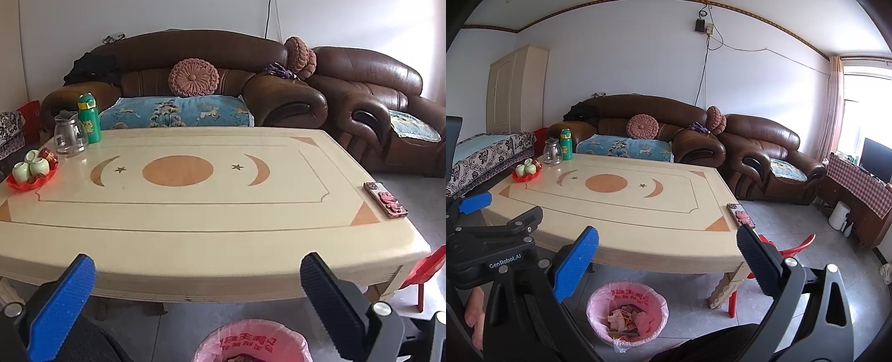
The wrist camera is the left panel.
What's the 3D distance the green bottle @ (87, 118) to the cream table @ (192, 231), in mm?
Roughly 671 mm.

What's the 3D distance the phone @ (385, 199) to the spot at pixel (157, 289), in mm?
Roughly 627 mm.

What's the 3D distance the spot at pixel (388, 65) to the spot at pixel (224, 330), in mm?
Roughly 2507 mm.

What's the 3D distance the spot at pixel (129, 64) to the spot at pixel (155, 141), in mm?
Roughly 1250 mm.

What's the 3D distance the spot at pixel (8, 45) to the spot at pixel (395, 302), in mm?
Roughly 3501 mm.

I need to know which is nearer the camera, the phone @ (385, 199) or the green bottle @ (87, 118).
The phone.

